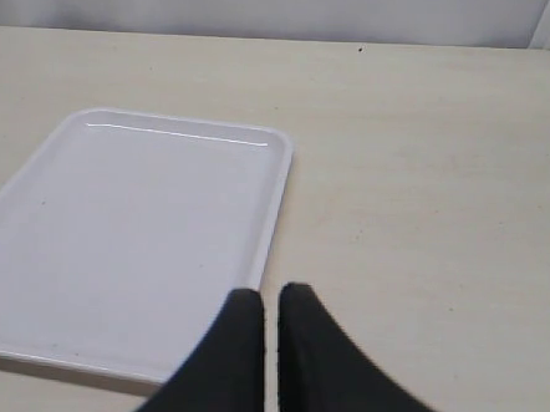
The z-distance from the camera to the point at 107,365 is three hundred five millimetres.
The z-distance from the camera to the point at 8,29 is six hundred forty-two millimetres.
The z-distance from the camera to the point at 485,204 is four hundred thirty-three millimetres.
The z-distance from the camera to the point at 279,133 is four hundred seventy-five millimetres.
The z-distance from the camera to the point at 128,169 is four hundred forty-three millimetres.
